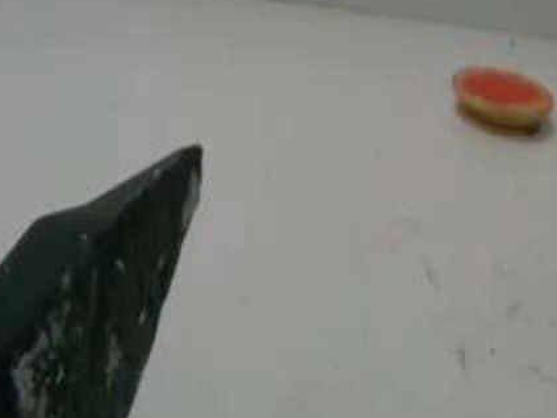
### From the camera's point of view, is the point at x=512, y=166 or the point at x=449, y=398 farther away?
the point at x=512, y=166

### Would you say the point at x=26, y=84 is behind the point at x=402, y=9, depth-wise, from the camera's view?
no

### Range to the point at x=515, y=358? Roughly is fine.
25 centimetres

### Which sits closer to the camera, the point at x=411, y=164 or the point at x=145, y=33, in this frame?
the point at x=411, y=164

